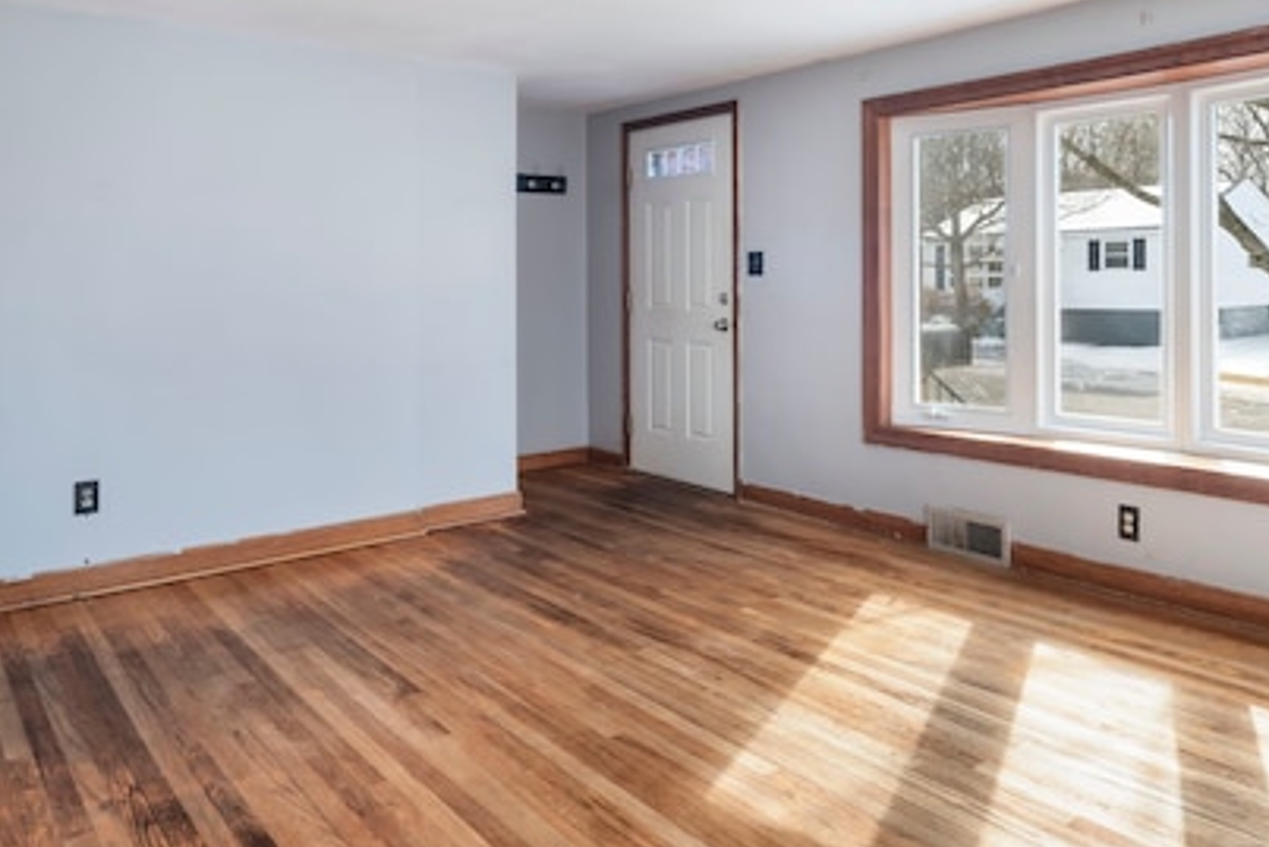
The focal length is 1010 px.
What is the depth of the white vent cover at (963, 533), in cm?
442.2
